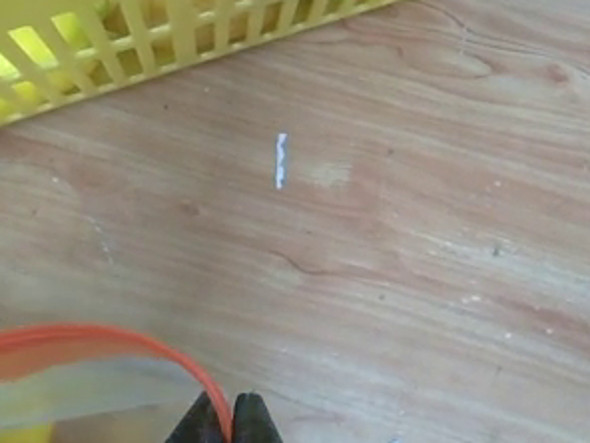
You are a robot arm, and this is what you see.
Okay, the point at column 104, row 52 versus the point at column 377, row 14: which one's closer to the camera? point at column 104, row 52
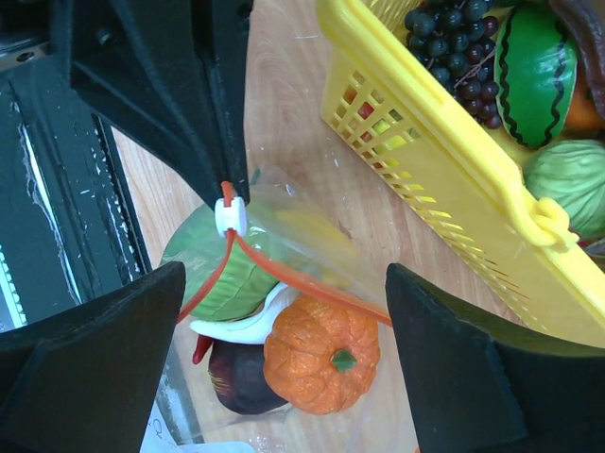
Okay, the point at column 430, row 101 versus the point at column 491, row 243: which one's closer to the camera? point at column 430, row 101
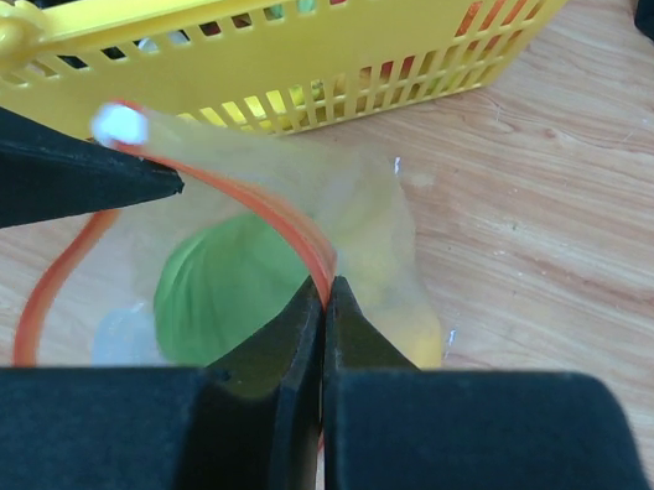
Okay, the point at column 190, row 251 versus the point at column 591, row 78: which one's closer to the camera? point at column 190, row 251
